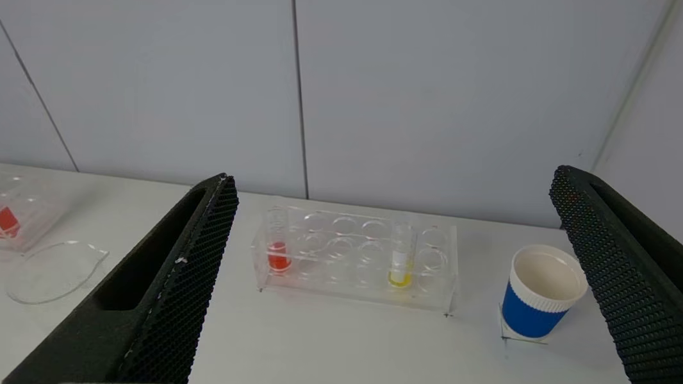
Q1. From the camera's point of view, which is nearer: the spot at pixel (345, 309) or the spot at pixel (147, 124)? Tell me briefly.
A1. The spot at pixel (345, 309), by the look of it.

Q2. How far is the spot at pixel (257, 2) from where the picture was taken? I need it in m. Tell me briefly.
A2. It's 0.491 m away.

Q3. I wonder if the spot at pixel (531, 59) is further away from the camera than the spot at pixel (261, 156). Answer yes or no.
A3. no

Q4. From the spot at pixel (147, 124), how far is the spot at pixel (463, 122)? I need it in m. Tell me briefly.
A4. Roughly 0.457 m.

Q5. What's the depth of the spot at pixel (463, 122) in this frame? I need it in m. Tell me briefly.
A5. Estimated at 0.541 m.

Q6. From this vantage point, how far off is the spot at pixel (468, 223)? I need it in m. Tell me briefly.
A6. It's 0.612 m away.

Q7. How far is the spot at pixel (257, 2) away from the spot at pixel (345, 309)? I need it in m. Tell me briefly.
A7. Estimated: 0.374 m.

